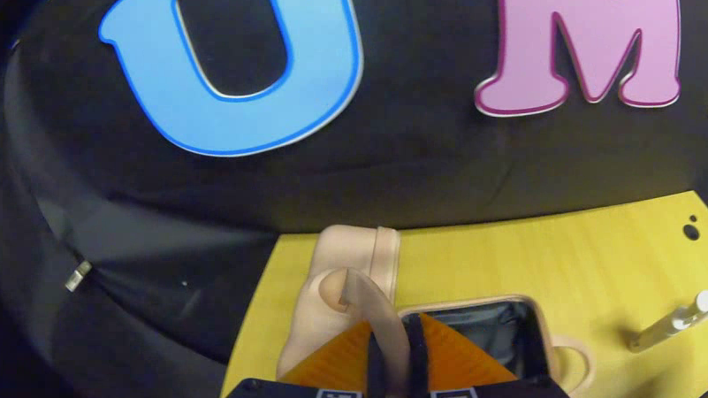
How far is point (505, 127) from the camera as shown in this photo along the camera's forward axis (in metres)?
0.294

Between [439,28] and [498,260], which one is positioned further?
[498,260]

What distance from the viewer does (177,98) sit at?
28.3 cm

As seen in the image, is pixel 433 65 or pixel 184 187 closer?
pixel 433 65

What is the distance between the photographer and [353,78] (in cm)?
26.2

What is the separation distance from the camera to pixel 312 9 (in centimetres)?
20.8

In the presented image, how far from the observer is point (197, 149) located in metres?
0.338

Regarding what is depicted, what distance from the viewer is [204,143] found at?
331 millimetres

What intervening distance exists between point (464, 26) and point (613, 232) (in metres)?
0.546

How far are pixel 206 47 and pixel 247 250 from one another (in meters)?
0.491

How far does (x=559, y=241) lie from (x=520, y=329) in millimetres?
226

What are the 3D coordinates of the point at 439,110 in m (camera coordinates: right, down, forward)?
(0.092, -0.111, 0.286)

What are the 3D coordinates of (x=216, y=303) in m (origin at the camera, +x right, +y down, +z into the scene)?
(-0.343, 0.285, 0.588)

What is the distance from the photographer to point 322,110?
29.3 centimetres

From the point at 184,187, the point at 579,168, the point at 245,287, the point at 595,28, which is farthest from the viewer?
the point at 245,287

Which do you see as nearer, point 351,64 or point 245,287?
point 351,64

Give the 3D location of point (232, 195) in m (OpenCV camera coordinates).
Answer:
(-0.203, -0.004, 0.443)

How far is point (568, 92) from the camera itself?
0.236 meters

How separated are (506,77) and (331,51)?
18.4cm

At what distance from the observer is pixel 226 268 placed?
2.013 ft

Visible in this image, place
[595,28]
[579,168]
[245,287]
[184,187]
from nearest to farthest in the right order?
[595,28], [579,168], [184,187], [245,287]

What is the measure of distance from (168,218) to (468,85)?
0.601 metres

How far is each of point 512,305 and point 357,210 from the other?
297 millimetres
